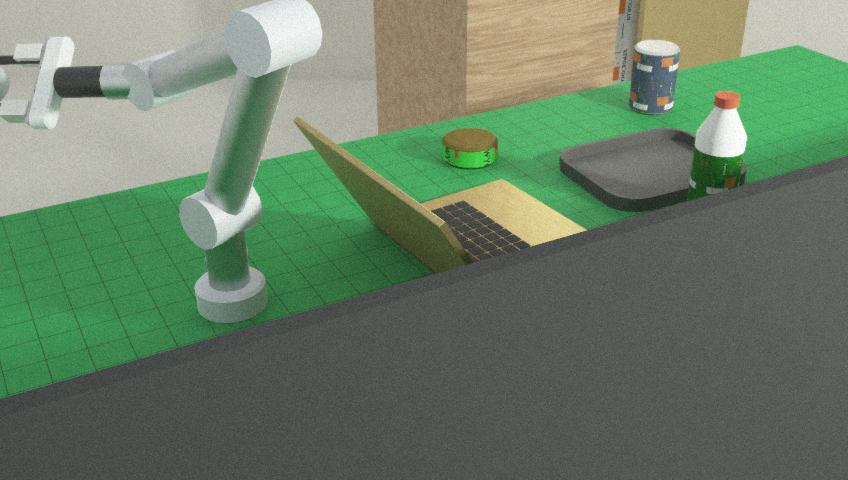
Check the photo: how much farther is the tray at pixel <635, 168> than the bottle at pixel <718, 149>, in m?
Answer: 0.21 meters
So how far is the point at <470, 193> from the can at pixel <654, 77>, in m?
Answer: 0.44 meters
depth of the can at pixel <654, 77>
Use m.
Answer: 1.59 meters
